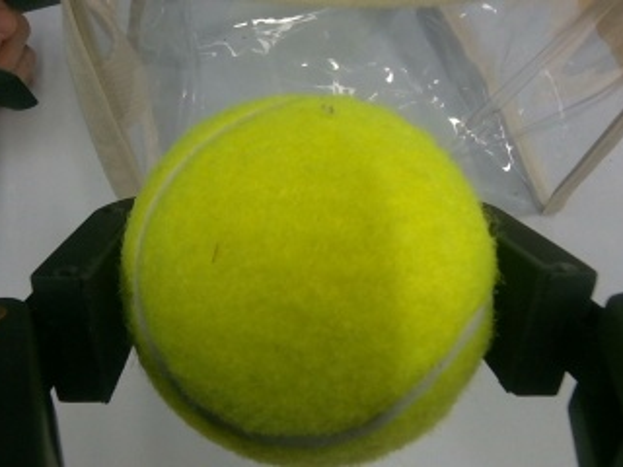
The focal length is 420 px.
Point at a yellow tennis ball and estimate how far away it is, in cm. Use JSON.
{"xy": [308, 271], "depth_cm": 6.7}
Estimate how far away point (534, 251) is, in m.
0.077
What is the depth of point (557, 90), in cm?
30.1
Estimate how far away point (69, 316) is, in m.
0.072
